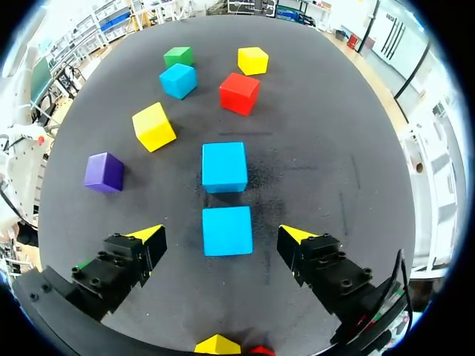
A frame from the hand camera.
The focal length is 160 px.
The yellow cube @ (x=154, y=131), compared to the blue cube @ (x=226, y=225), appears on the left side in the image.
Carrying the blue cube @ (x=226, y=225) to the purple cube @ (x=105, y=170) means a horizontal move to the left in the frame.
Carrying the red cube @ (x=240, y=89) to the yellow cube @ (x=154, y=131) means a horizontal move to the left in the frame.
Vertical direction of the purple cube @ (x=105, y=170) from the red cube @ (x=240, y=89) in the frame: down
